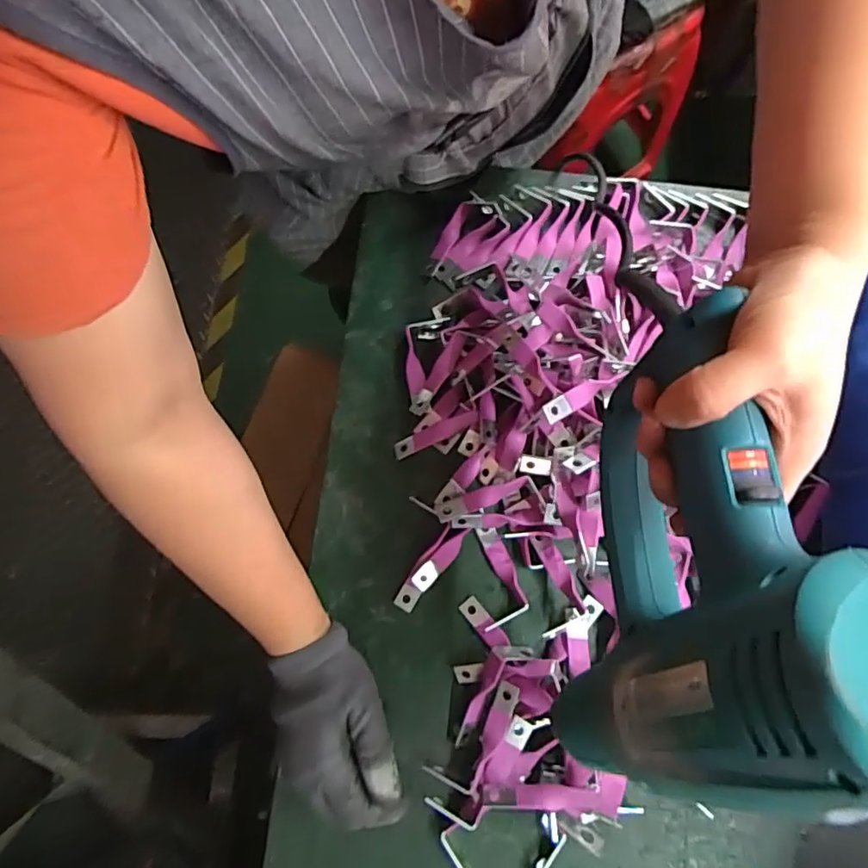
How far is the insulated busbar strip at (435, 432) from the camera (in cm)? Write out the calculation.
Endpoints: (395, 453), (476, 413)
Real size ≈ 7.8 cm
Size in pixels = sqrt((476 - 395)^2 + (453 - 413)^2) = 90 px
Focal length ≈ 570 px
Depth = focal length * real size / size in pixels = 570 * 7.8 / 90 = 49.4 cm
